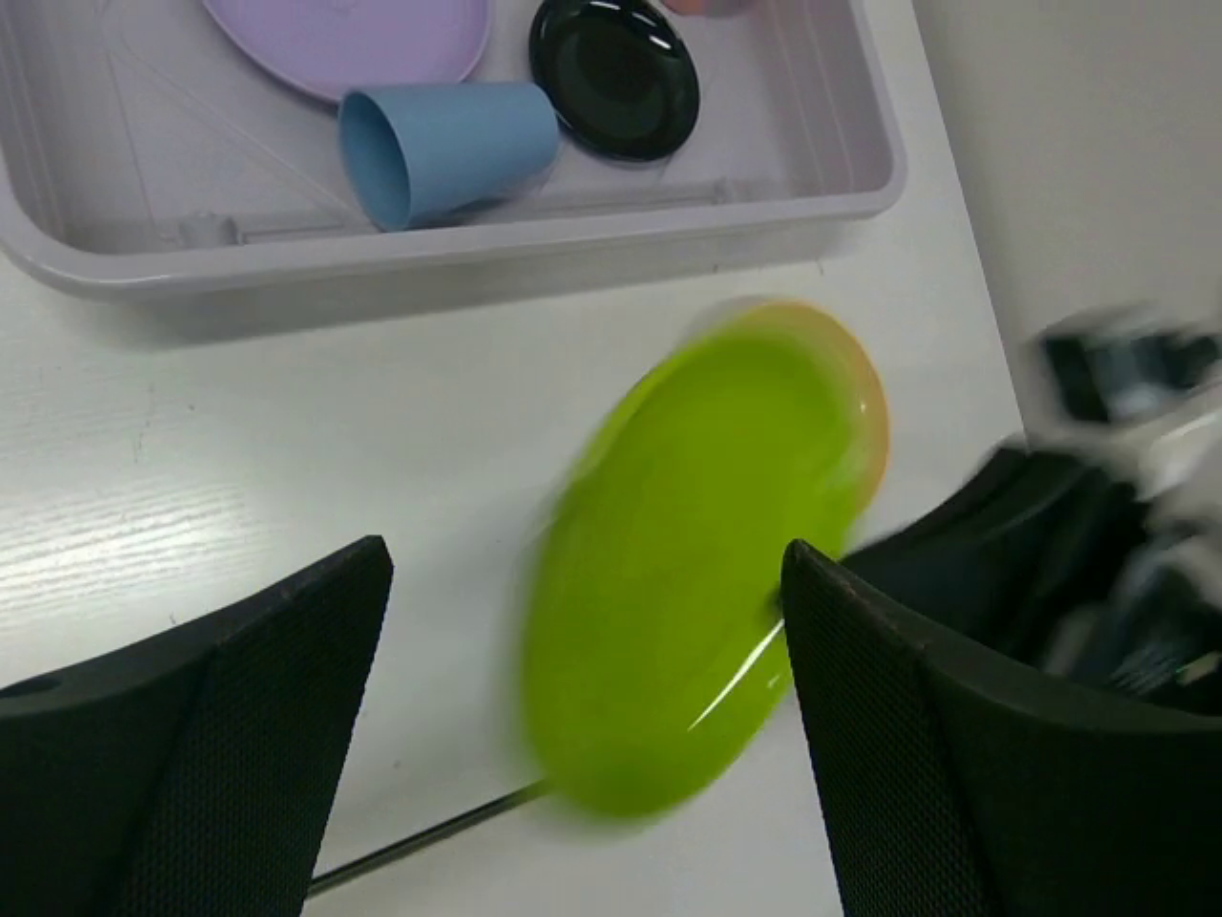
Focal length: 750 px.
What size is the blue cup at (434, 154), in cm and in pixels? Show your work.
Actual span ≈ 14.5 cm
Edge pixels: (344, 163), (559, 143)
Span in pixels = √((559 − 344)² + (163 − 143)²) = 216 px
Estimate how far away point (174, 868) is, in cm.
7.9
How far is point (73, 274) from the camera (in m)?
0.33
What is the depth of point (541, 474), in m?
0.54
